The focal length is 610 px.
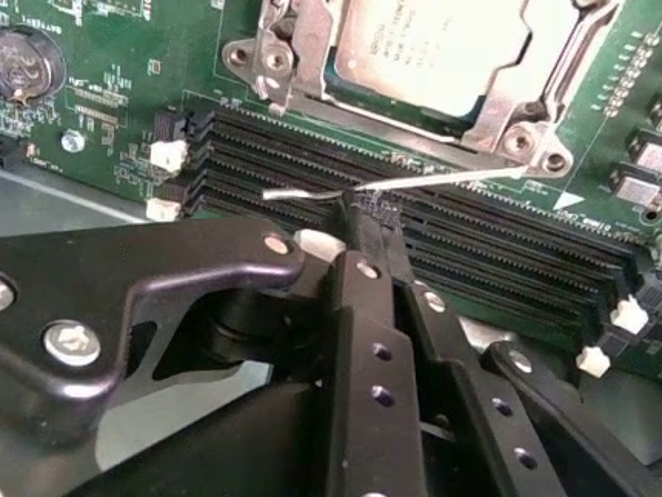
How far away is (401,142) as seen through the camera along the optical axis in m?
0.178

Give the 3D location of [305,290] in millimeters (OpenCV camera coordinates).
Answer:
(-5, 8, 115)

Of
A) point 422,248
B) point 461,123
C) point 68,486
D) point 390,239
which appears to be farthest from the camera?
point 422,248

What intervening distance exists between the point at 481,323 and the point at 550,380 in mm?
95

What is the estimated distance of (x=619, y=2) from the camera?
14.2cm

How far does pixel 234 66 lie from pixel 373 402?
0.124 meters

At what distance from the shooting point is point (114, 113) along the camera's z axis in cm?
19.5

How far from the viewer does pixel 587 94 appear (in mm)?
160

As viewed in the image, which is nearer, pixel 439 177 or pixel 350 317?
pixel 350 317

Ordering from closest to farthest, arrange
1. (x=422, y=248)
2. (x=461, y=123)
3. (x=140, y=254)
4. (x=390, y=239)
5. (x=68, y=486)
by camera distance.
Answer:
(x=68, y=486), (x=140, y=254), (x=390, y=239), (x=461, y=123), (x=422, y=248)

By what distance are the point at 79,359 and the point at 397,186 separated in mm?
128

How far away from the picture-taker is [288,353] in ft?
0.368

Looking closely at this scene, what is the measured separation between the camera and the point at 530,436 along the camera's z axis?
0.091m

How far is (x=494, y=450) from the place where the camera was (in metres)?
0.084

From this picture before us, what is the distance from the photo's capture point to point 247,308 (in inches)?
4.29

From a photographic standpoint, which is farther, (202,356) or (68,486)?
(202,356)

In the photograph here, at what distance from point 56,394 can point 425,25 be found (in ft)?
0.404

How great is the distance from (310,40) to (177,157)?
52mm

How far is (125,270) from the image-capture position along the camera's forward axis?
8.8 cm

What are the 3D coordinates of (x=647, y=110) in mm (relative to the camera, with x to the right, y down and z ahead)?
(82, -36, 159)

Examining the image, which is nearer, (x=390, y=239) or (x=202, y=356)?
(x=202, y=356)

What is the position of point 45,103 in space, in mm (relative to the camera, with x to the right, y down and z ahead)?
(-94, -48, 199)

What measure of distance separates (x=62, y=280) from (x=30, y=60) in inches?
5.22
